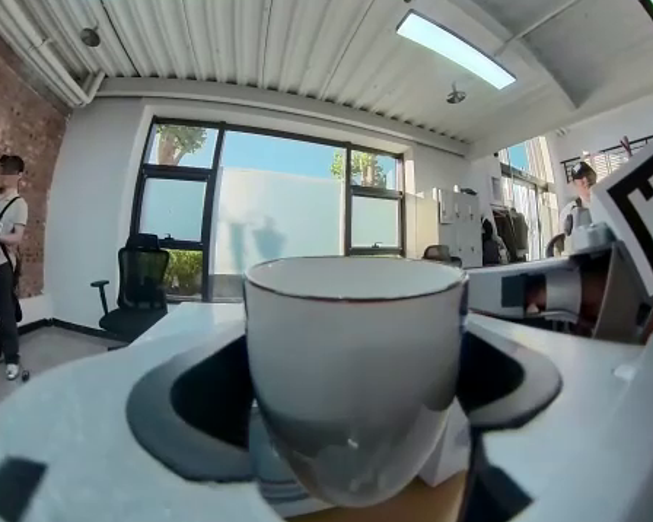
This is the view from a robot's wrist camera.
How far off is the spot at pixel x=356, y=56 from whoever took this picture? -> 1.47 m
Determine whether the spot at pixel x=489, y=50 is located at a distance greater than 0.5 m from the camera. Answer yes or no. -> yes
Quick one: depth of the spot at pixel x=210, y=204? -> 2.31 m
